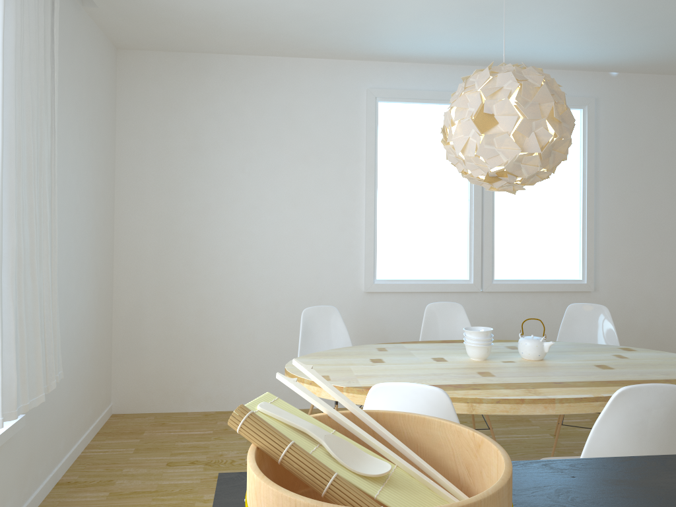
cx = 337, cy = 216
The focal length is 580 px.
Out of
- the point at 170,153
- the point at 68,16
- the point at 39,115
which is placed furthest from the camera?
the point at 170,153

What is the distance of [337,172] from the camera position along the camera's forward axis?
4538 millimetres

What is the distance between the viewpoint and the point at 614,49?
13.8ft

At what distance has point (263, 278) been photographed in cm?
446

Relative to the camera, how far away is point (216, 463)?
3.44 metres

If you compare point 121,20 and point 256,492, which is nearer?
point 256,492

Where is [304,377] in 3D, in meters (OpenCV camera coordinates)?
(-0.15, 0.72, 2.62)

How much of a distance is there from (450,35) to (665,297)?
2.88 meters

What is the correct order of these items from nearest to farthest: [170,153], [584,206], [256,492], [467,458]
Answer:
[256,492]
[467,458]
[170,153]
[584,206]

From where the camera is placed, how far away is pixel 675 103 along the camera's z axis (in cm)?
490

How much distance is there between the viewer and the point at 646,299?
4.85 meters

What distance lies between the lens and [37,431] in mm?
2897

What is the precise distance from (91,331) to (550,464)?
3.33 m

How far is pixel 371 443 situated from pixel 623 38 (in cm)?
389

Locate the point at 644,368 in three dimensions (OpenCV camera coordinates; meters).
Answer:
(1.51, 0.75, 2.88)

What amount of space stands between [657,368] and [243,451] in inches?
94.5

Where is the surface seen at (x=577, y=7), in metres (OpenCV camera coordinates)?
(1.41, -1.22, 3.42)

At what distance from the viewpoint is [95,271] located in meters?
3.86

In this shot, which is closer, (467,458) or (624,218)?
(467,458)

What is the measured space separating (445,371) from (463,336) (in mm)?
1196

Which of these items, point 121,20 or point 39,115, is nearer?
point 39,115

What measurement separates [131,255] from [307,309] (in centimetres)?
154

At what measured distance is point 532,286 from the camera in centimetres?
467
